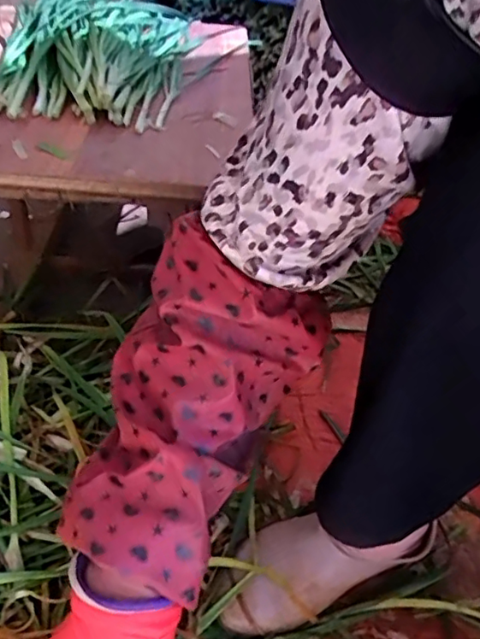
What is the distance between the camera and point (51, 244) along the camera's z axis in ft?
2.73

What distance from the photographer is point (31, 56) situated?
24.74 inches

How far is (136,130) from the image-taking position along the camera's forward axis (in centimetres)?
57.2

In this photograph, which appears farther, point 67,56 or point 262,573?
point 67,56

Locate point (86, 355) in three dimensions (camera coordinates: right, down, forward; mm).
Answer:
(-180, 43, 662)

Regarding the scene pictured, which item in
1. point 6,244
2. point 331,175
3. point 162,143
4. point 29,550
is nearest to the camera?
point 331,175

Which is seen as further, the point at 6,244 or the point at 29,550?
the point at 6,244

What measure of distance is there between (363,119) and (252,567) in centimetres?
37.9

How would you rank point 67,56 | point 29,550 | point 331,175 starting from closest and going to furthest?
1. point 331,175
2. point 29,550
3. point 67,56

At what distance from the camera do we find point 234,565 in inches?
19.40

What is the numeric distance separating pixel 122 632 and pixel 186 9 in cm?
92.3

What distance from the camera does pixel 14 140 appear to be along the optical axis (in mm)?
530

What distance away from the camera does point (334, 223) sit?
311 millimetres

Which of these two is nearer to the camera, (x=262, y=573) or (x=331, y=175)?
(x=331, y=175)

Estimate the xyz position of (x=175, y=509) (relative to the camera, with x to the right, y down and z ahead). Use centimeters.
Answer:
(-3.7, 10.8, 31.7)

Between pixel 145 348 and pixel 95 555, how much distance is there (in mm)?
125

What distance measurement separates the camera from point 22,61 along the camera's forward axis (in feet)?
2.06

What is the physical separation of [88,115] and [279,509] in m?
0.44

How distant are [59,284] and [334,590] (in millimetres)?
519

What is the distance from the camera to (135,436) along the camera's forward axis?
326 mm

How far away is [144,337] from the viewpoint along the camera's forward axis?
0.37 metres

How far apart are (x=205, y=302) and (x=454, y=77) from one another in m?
0.17

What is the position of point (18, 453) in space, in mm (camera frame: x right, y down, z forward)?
(-196, 118, 489)
